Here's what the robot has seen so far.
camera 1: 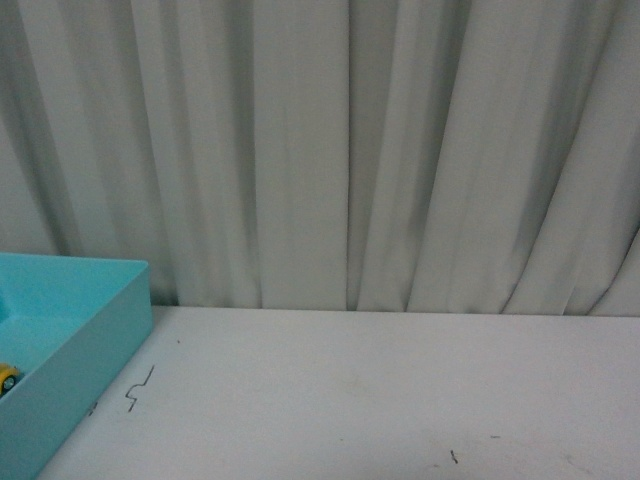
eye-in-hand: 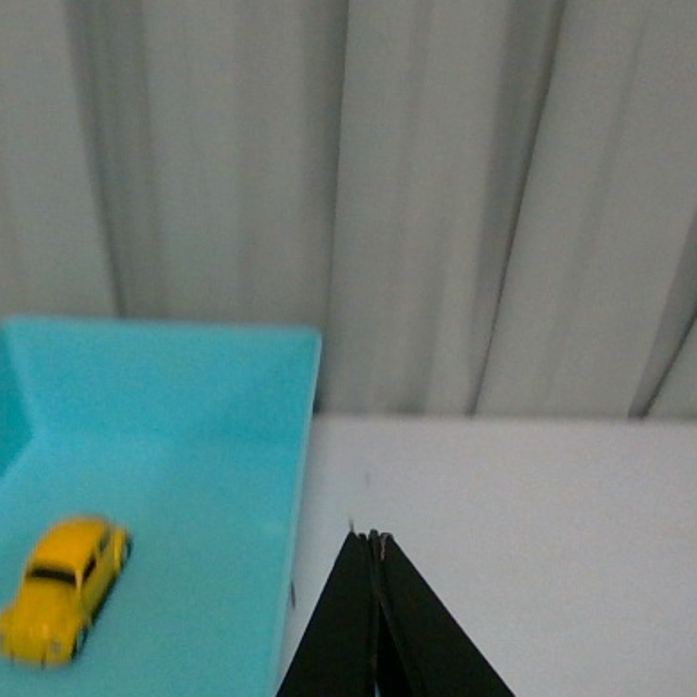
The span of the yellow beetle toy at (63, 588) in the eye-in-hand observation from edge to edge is 4.5cm.
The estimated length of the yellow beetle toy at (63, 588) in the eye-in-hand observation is 8.9cm.
